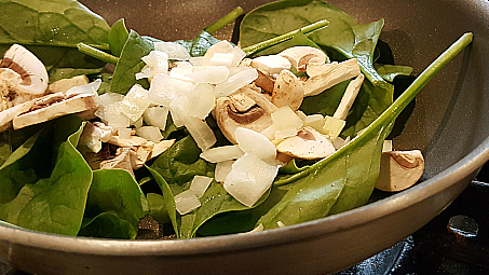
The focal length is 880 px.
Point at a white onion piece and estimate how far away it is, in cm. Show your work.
Position in the image: (249, 179)
Endpoints: (229, 194), (270, 163)
Span in pixels = √((270 − 229)² + (194 − 163)²) = 51 px
Real span ≈ 2.1 cm
Depth = focal length × real span ÷ span in pixels = 880 × 2.1 ÷ 51 = 36.2 cm
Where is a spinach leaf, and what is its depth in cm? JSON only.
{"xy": [22, 26], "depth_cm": 41.9}
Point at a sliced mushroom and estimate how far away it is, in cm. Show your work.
Position in the image: (55, 108)
Endpoints: (13, 119), (96, 97)
Span in pixels = √((96 − 13)² + (119 − 97)²) = 86 px
Real span ≈ 3.6 cm
Depth = focal length × real span ÷ span in pixels = 880 × 3.6 ÷ 86 = 36.8 cm
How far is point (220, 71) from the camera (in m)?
0.394
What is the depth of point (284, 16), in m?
0.456
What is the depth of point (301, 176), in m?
0.364
